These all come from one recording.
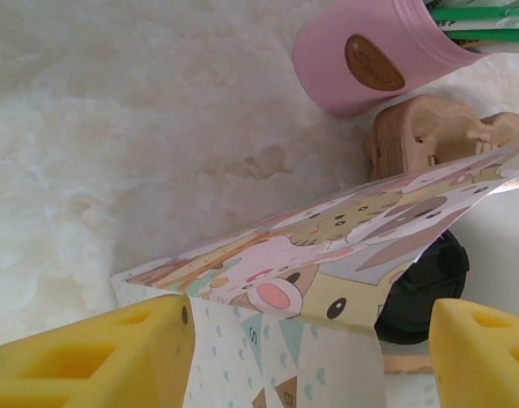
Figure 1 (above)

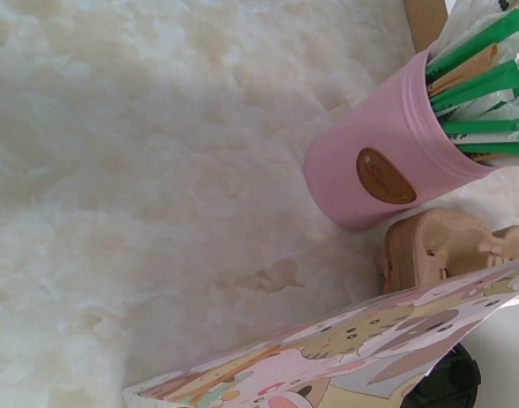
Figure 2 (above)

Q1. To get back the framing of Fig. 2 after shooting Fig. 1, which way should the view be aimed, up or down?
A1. Up

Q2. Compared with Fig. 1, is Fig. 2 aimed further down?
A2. No

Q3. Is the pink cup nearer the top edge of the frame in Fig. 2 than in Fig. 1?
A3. No

